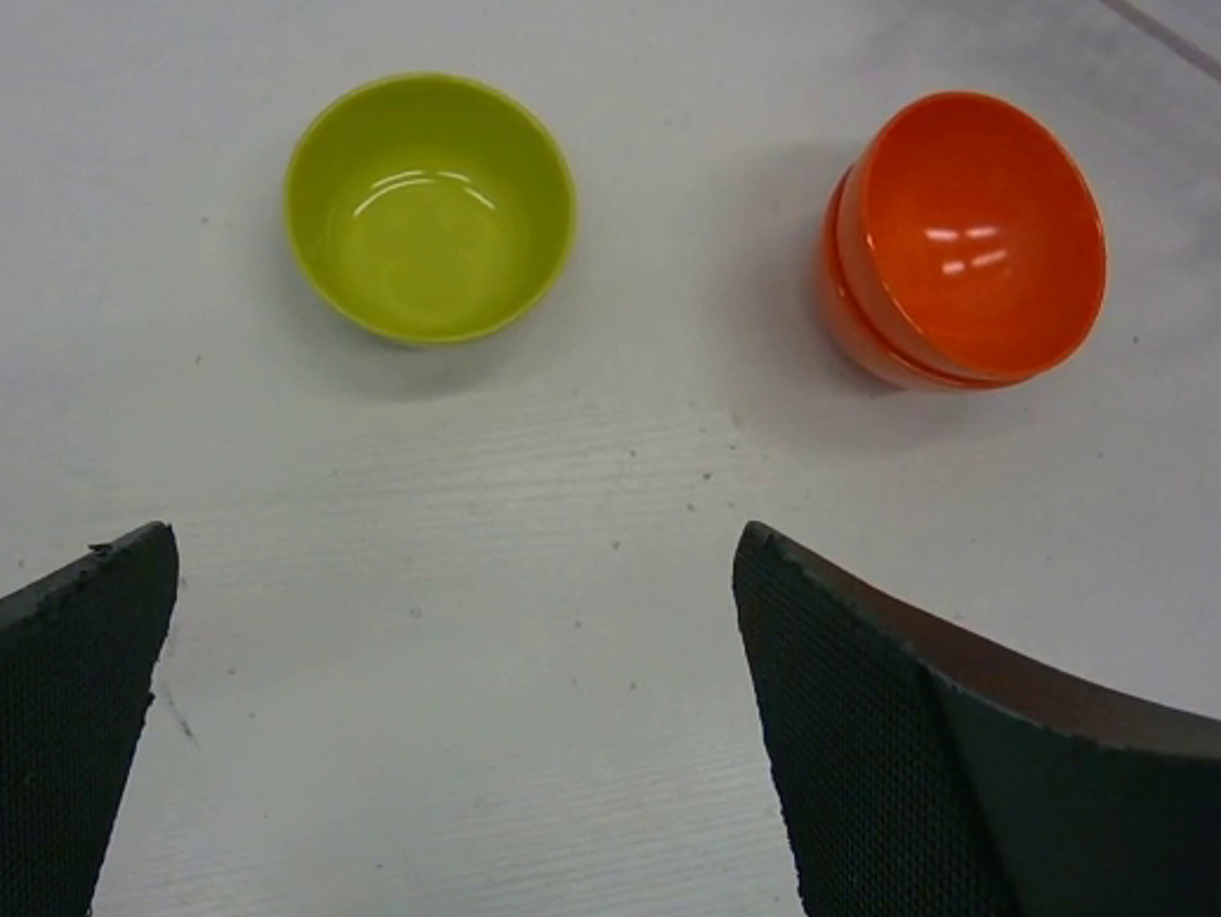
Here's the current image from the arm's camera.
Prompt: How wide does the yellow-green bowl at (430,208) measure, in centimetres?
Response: 11.3 centimetres

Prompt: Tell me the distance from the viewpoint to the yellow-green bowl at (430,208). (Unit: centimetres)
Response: 39.3 centimetres

